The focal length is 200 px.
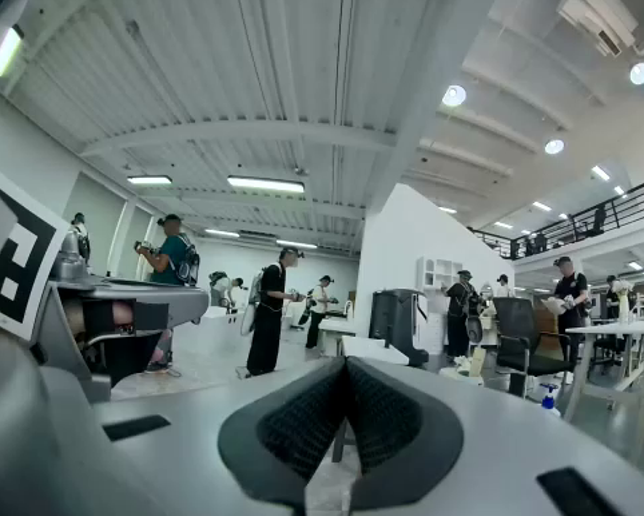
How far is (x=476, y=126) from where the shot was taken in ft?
12.724

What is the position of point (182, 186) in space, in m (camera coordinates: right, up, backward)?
(-3.041, 1.523, -3.886)

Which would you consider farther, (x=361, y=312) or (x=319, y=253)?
(x=319, y=253)

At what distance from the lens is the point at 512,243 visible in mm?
4904

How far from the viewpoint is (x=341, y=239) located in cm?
507.7

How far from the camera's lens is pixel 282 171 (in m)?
2.924

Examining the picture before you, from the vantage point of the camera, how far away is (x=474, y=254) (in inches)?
141.42

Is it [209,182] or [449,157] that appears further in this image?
[449,157]

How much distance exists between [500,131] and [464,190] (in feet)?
9.101

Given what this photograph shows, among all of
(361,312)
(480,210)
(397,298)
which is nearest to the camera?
(397,298)

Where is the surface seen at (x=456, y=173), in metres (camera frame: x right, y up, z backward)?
(4.418, 2.902, -5.566)

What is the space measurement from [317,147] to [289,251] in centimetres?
135.4

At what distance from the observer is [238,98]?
1.706 metres

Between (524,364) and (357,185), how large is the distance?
9.576 ft

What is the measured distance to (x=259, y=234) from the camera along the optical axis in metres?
5.353

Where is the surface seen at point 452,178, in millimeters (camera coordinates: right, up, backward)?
(4477, 2836, -5896)

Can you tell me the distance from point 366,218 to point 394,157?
1.397 meters

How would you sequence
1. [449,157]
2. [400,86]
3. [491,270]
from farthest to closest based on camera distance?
1. [449,157]
2. [491,270]
3. [400,86]

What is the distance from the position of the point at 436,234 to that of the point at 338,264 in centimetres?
266.2

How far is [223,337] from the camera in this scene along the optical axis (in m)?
2.945

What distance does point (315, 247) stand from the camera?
5.341 metres

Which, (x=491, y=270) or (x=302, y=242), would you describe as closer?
(x=491, y=270)

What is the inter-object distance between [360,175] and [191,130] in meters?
2.264
